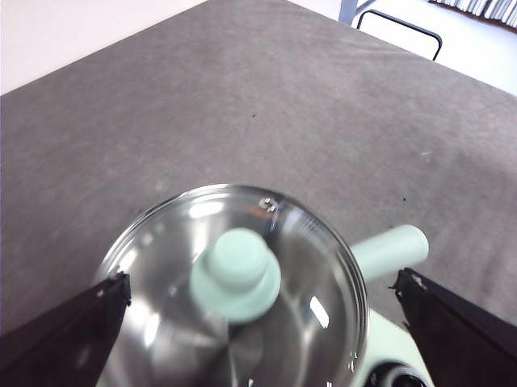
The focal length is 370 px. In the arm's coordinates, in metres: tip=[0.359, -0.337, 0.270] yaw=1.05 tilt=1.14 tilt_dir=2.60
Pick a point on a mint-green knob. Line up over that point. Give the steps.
Mint-green knob: at (236, 273)
Where the gripper would land: (258, 377)
Gap right in the picture ~ -0.013 m
Gap up in the picture ~ 0.033 m
Picture right, in the arm's axes = (cos(yaw), sin(yaw)) = (cos(1.05), sin(1.05)) = (0.498, 0.867)
Picture up, in the arm's axes = (-sin(yaw), cos(yaw)) = (-0.867, 0.498)
Move = gap right * picture right + gap up * picture up = -0.013 * (0.498, 0.867) + 0.033 * (-0.867, 0.498) = (-0.035, 0.005) m
Target = tip + move = (0.359, -0.337) + (-0.035, 0.005) = (0.324, -0.332) m
Length of the move = sqrt((-0.035)**2 + 0.005**2) = 0.035 m
Lined up to begin with (within 0.02 m)? 0.035 >= 0.02, so no
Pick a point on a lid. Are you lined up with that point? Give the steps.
Lid: at (248, 292)
Where the gripper would land: (258, 377)
Gap right in the picture ~ -0.006 m
Gap up in the picture ~ 0.031 m
Picture right, in the arm's axes = (cos(yaw), sin(yaw)) = (cos(1.05), sin(1.05)) = (0.498, 0.867)
Picture up, in the arm's axes = (-sin(yaw), cos(yaw)) = (-0.867, 0.498)
Move = gap right * picture right + gap up * picture up = -0.006 * (0.498, 0.867) + 0.031 * (-0.867, 0.498) = (-0.030, 0.010) m
Target = tip + move = (0.359, -0.337) + (-0.030, 0.010) = (0.329, -0.327) m
Length of the move = sqrt((-0.030)**2 + 0.010**2) = 0.032 m
Lined up (within 0.02 m)? 0.032 >= 0.02, so no
